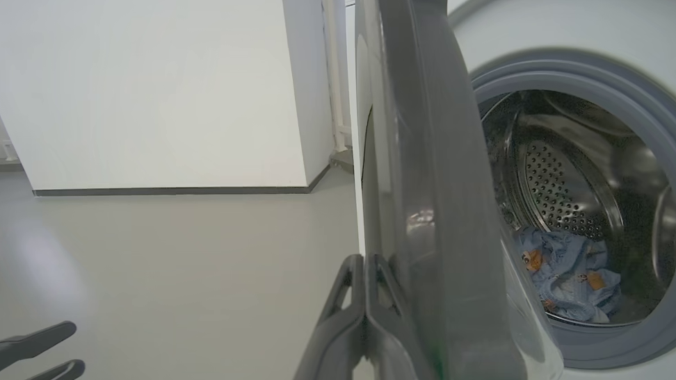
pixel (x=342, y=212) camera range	1.4 m
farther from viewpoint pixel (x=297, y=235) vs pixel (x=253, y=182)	Pixel (x=253, y=182)
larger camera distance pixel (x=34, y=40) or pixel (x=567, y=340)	Pixel (x=34, y=40)
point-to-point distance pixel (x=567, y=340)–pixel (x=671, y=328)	0.1 m
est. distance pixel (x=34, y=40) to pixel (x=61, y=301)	1.3 m
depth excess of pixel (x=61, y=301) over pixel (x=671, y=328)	0.8 m
